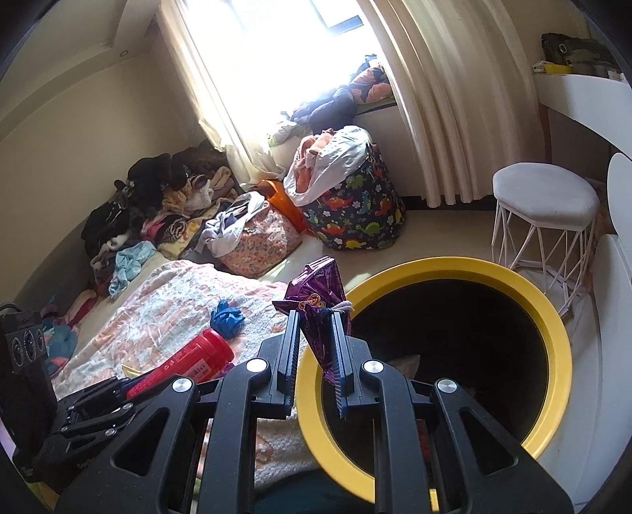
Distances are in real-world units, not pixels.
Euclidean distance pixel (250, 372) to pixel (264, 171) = 176.6 cm
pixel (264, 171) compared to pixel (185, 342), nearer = pixel (185, 342)
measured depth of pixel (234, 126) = 145.6 cm
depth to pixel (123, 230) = 135.0 cm
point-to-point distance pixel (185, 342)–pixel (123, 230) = 155.5 cm
